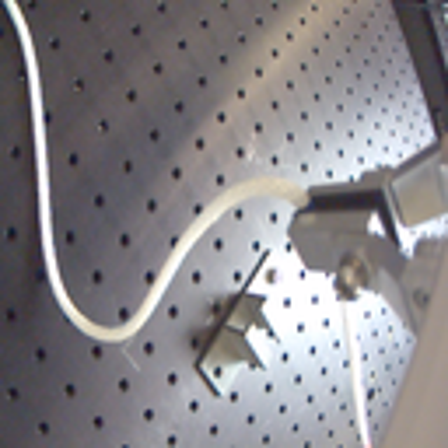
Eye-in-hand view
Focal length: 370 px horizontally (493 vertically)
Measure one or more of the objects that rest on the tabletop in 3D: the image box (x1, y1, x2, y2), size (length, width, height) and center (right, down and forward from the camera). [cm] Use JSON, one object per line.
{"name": "metal bracket", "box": [196, 256, 273, 396], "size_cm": [6.5, 5.4, 2.9], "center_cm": [1.3, 5.9, 25.0]}

